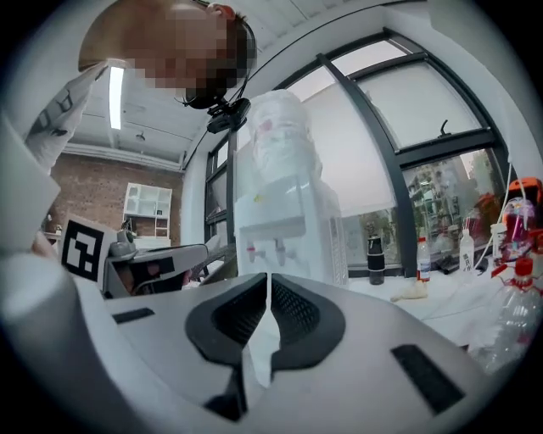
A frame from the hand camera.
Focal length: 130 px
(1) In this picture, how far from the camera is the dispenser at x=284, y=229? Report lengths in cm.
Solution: 32.4
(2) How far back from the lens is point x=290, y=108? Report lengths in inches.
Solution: 15.9
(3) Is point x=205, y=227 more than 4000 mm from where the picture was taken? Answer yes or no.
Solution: no
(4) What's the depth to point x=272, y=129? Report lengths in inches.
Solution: 16.1
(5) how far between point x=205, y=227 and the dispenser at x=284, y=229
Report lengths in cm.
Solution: 228.6
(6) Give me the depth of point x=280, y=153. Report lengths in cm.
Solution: 40.6
